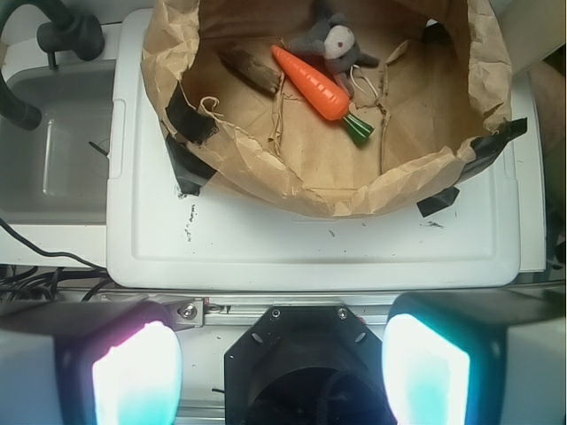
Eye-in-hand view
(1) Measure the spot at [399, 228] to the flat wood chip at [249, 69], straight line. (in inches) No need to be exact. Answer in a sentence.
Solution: The direct distance between the spot at [399, 228] and the flat wood chip at [249, 69] works out to 8 inches.
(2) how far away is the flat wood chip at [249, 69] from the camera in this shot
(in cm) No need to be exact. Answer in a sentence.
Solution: The camera sees the flat wood chip at [249, 69] at a depth of 27 centimeters.
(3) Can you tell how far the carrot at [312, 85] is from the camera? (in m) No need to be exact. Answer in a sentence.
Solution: The estimated depth of the carrot at [312, 85] from the camera is 0.27 meters.
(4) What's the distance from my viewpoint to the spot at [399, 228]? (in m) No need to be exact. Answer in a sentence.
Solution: The spot at [399, 228] has a depth from the camera of 0.28 meters.
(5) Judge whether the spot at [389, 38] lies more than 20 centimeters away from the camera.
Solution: Yes
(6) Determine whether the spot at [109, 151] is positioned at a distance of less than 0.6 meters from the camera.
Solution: Yes
